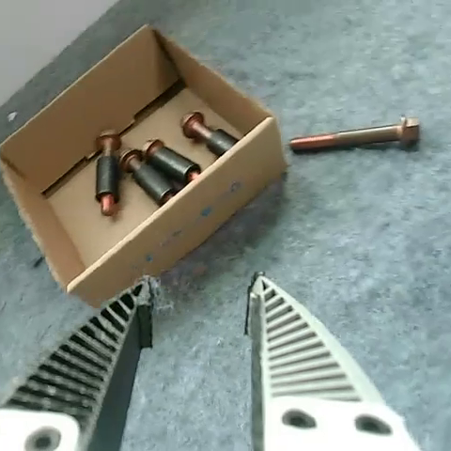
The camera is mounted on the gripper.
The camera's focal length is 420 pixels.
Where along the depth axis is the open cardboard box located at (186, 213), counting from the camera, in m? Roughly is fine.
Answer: 0.25
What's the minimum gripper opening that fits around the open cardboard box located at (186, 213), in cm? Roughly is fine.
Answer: 16
